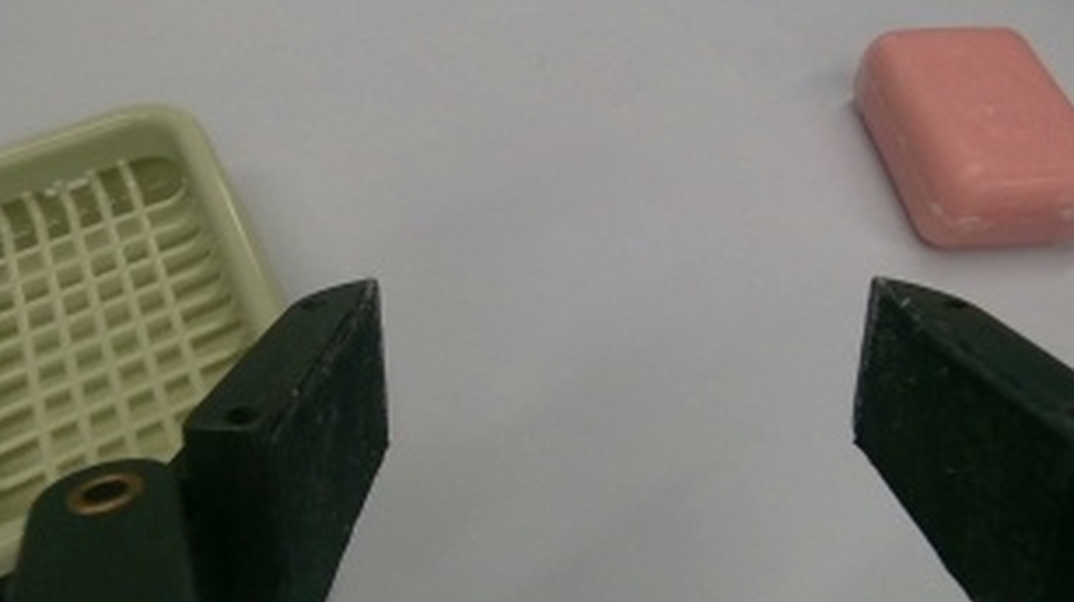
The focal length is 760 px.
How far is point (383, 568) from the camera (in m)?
0.17
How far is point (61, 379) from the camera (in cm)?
18.8
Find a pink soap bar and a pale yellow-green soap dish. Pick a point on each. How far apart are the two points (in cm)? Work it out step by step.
Pink soap bar: at (1002, 173), depth ≈ 21.3 cm
Pale yellow-green soap dish: at (75, 295), depth ≈ 20.0 cm
Offset in the image plane ≈ 25.6 cm
Depth offset = 21.3 - 20.0 = 1.3 cm
Straight-line distance = sqrt(offset in the image plane^2 + depth offset^2) = sqrt(25.6^2 + 1.3^2) = 25.6 cm
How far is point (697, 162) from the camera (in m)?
0.25
